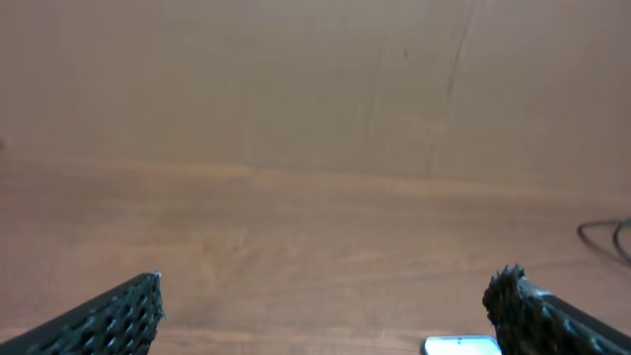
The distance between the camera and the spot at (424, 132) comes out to 633 mm.
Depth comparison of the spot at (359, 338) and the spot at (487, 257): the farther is the spot at (487, 257).
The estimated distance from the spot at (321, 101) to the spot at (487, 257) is 370 mm.
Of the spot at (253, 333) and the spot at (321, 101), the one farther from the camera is the spot at (321, 101).
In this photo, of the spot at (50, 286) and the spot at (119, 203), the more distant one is the spot at (119, 203).
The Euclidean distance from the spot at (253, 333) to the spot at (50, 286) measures 214 mm.
